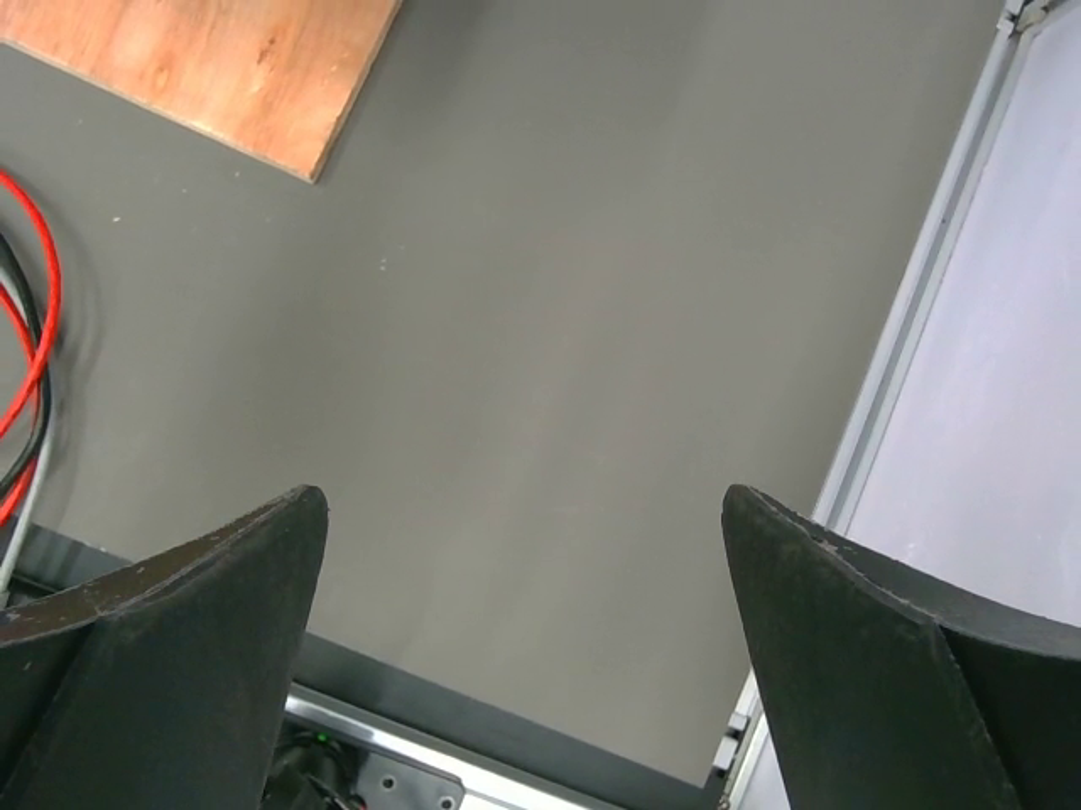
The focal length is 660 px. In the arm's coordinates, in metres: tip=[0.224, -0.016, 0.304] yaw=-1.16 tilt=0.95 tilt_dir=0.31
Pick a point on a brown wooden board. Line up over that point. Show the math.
Brown wooden board: at (260, 75)
Going straight down, the gripper lands at: (465, 470)
Offset right in the image ≈ -0.138 m
Offset up in the image ≈ 0.255 m
Image right, in the arm's axes = (cos(yaw), sin(yaw)) = (cos(-1.16), sin(-1.16)) = (0.399, -0.917)
Image up, in the arm's axes = (-sin(yaw), cos(yaw)) = (0.917, 0.399)
Move = offset right * image right + offset up * image up = -0.138 * (0.399, -0.917) + 0.255 * (0.917, 0.399) = (0.179, 0.228) m
New position = tip + move = (0.224, -0.016) + (0.179, 0.228) = (0.403, 0.212) m
Length of the move = sqrt(0.179^2 + 0.228^2) = 0.290 m
Lined up before moving (within 0.02 m)? 0.290 >= 0.02, so no
